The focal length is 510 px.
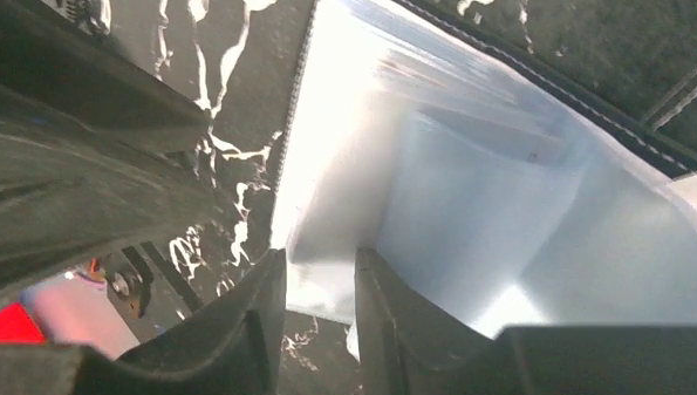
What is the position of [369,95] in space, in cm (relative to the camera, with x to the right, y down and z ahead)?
(0.6, -2.8, 14.0)

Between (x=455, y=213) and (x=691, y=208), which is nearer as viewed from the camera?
(x=691, y=208)

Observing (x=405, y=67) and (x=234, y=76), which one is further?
(x=234, y=76)

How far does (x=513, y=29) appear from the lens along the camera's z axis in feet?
0.422

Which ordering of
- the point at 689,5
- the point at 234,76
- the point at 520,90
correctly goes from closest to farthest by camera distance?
the point at 689,5
the point at 520,90
the point at 234,76

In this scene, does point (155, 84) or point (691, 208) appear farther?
point (155, 84)

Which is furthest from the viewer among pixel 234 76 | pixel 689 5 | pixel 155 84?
pixel 234 76

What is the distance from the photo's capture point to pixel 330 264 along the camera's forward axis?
15.6 cm

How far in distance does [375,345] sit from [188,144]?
101 millimetres

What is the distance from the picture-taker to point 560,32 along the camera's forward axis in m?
0.121

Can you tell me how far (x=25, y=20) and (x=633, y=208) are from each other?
15.4 centimetres

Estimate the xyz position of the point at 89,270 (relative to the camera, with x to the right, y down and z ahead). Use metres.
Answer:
(-0.243, 0.068, 0.465)

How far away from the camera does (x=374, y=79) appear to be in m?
0.138

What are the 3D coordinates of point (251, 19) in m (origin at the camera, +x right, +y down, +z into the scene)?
(-0.037, -0.068, 0.190)

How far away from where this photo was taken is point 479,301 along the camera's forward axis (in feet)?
0.487

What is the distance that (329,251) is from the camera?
15.5 centimetres

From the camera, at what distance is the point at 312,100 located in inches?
6.15

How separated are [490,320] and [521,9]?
0.279 ft

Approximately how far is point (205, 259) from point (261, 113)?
0.123 meters

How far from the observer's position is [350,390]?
9.69 inches

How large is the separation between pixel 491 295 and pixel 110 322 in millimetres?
445

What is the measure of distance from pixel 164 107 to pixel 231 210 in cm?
10.6

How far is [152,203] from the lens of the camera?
128 mm
